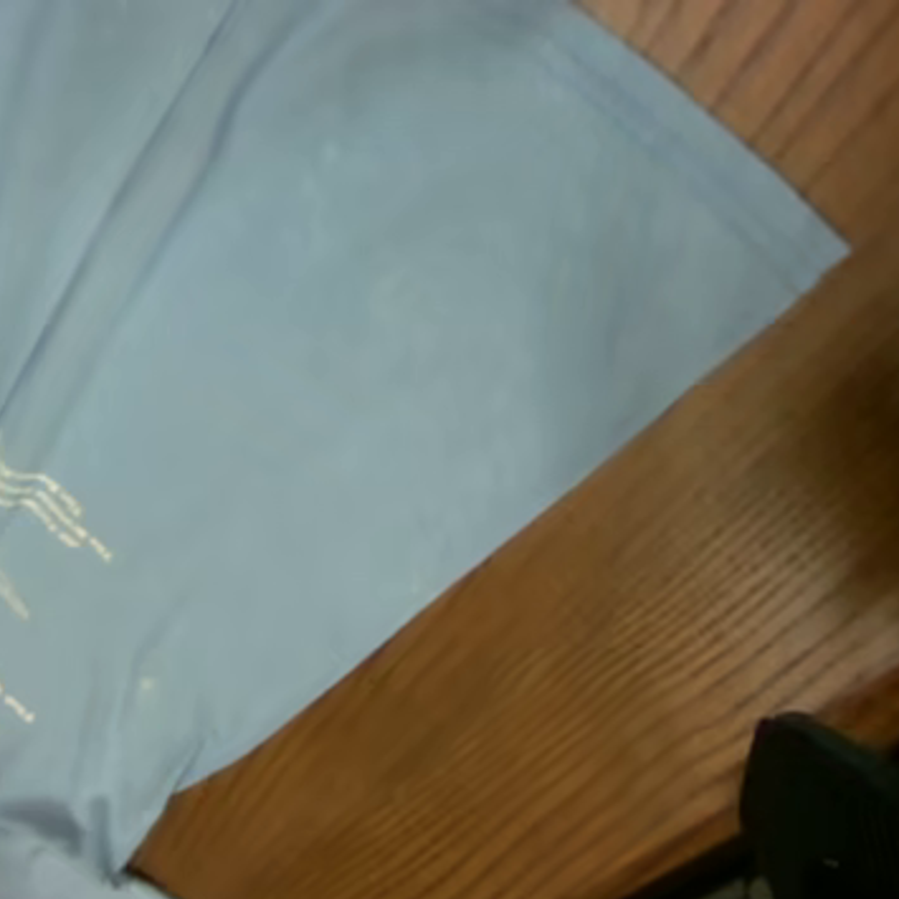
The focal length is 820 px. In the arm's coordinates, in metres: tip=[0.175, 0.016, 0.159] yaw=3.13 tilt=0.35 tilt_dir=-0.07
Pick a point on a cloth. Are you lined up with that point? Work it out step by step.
Cloth: pixel (254, 277)
Going straight down, the gripper lands at: (566, 358)
Offset right in the picture ≈ -0.102 m
Offset up in the picture ≈ 0.016 m
Picture right, in the arm's axes = (cos(yaw), sin(yaw)) = (cos(3.13), sin(3.13)) = (-1.000, 0.012)
Picture up, in the arm's axes = (-sin(yaw), cos(yaw)) = (-0.012, -1.000)
Move = offset right × picture right + offset up × picture up = -0.102 × (-1.000, 0.012) + 0.016 × (-0.012, -1.000) = (0.102, -0.017) m
Goal = tip + move = (0.175, 0.016) + (0.102, -0.017) = (0.277, -0.001) m
Length of the move = √(0.102² + (-0.017)²) = 0.103 m
Lined up (within 0.02 m)? 0.103 ≥ 0.02, so no
